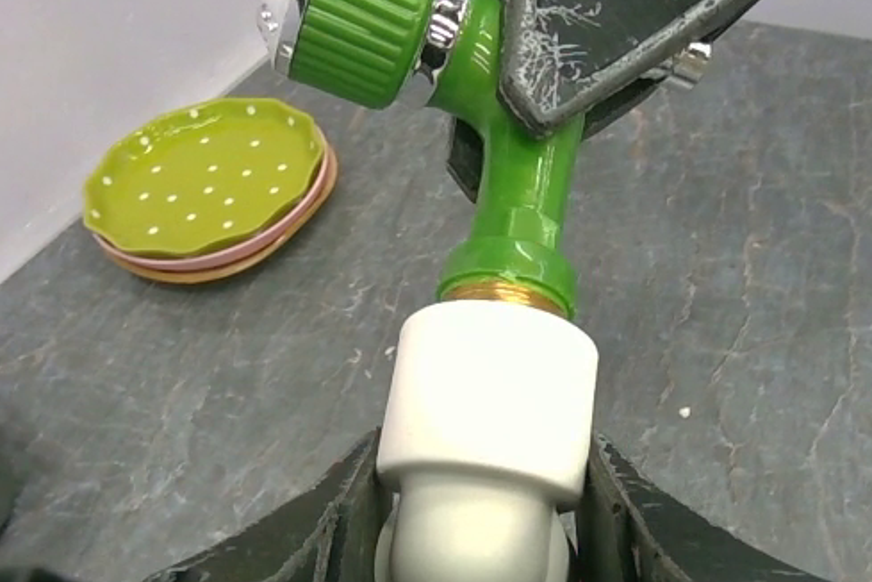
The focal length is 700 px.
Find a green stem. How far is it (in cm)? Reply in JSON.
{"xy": [526, 177], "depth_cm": 14.5}
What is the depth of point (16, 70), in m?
0.570
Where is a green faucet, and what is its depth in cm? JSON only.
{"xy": [371, 20], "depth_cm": 13.3}
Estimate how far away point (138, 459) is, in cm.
45.9
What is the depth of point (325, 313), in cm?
51.9
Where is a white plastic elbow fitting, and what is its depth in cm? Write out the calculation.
Pixel: (487, 431)
Edges: (380, 475), (581, 493)
Size in pixels = √((581 − 380)² + (493 − 475)²) = 202 px
Real size ≈ 3.4 cm
Depth = focal length × real size ÷ size in pixels = 700 × 3.4 ÷ 202 = 11.8 cm
